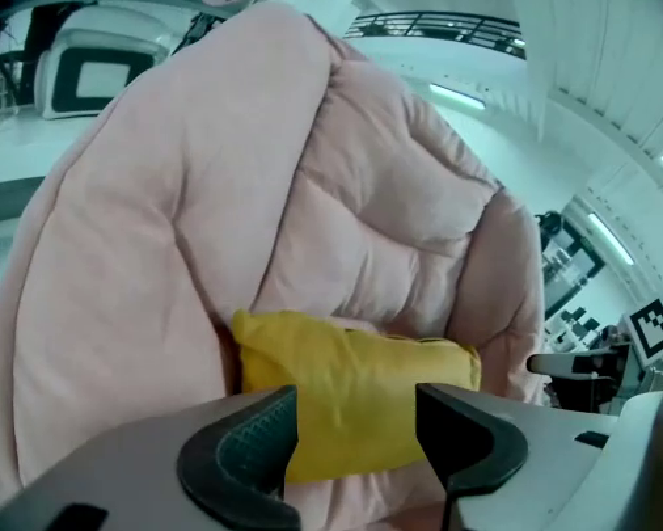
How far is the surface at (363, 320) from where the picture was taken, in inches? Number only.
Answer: 12.0
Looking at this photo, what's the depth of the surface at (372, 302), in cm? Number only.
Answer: 29.1
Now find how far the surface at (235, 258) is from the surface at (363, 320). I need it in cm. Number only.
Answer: 21.3
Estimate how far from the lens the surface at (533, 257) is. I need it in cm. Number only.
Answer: 27.7
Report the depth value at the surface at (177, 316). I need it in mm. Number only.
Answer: 112
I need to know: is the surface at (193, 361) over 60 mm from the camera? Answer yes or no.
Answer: Yes.
